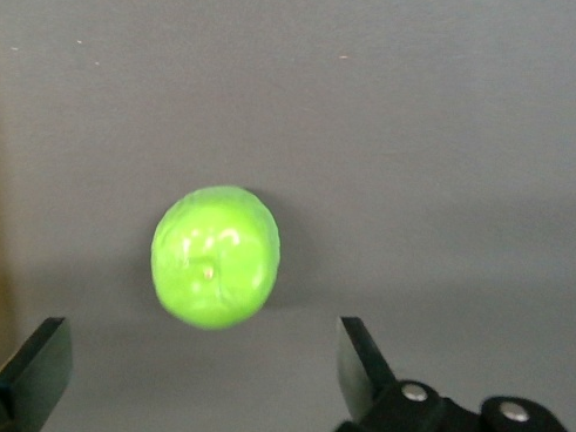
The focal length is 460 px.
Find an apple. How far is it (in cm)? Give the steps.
Pixel: (215, 255)
Edges: (150, 257), (279, 257)
Span in the image = 279 - 150 = 129 px
Physical span ≈ 6.8 cm
Distance from the camera = focal length · physical span / span in the image = 460 · 6.8 / 129 = 24.2 cm
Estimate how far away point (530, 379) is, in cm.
28.3
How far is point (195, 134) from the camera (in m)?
0.284
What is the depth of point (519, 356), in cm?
28.2
